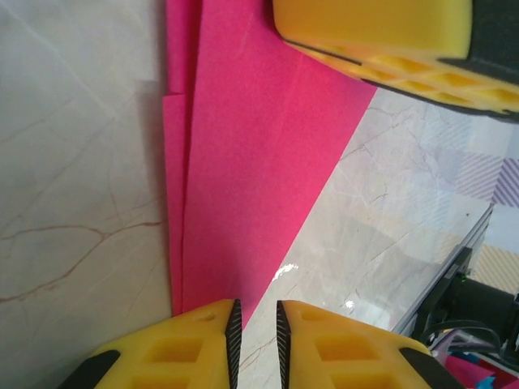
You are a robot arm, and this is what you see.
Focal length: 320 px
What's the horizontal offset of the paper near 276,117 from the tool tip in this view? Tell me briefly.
Approximately 0.5 centimetres to the right.
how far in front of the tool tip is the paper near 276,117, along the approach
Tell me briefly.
Something like 1.7 centimetres.
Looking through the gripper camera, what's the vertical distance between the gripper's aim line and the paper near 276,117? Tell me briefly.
Just 5.4 centimetres up.
